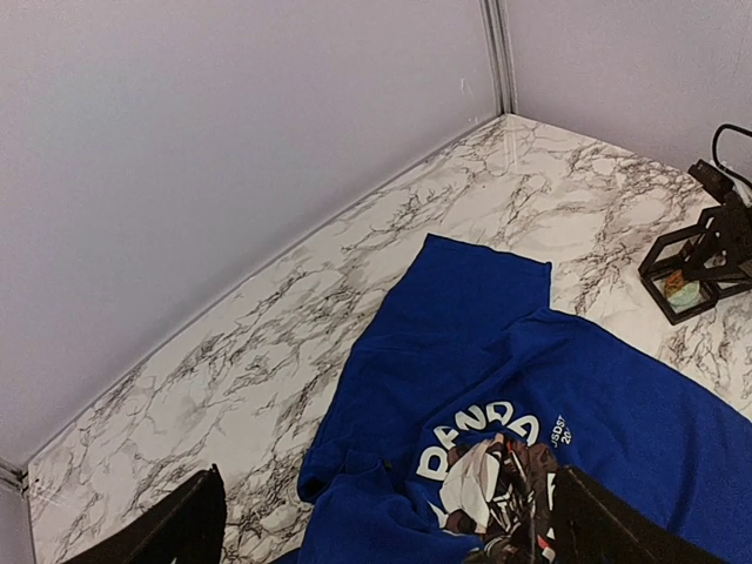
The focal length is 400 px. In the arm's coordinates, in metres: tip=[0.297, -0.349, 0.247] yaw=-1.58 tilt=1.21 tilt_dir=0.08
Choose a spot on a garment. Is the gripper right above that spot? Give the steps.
Garment: pixel (476, 388)
Going straight down, the gripper lands at: (443, 548)
Offset right in the picture ~ 0.032 m
Offset up in the picture ~ 0.145 m
Picture right, in the arm's axes = (cos(yaw), sin(yaw)) = (cos(-1.58), sin(-1.58)) = (-0.009, -1.000)
Picture up, in the arm's axes = (-sin(yaw), cos(yaw)) = (1.000, -0.009)
Move = offset right * picture right + offset up * picture up = 0.032 * (-0.009, -1.000) + 0.145 * (1.000, -0.009) = (0.145, -0.033) m
Goal = tip + move = (0.297, -0.349) + (0.145, -0.033) = (0.442, -0.382) m
Distance to move = sqrt(0.145**2 + (-0.033)**2) = 0.149 m
Lined up (within 0.02 m)? 0.149 >= 0.02, so no
